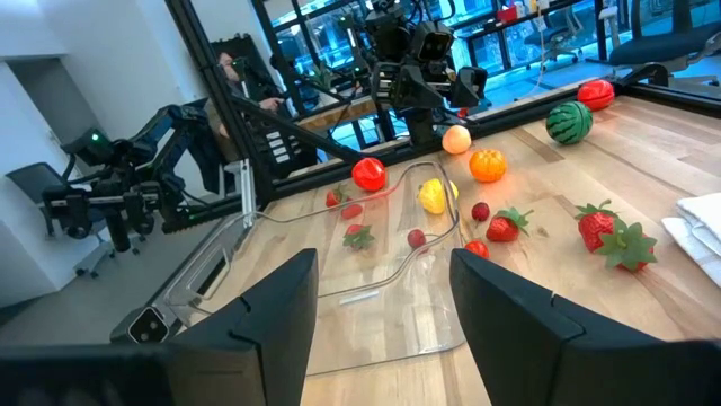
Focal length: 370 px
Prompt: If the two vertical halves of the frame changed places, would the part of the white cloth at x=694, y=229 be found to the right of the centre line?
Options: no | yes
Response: no

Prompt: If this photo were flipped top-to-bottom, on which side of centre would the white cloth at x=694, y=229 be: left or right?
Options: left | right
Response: right

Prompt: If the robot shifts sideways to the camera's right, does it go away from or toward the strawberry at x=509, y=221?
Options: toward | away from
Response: toward

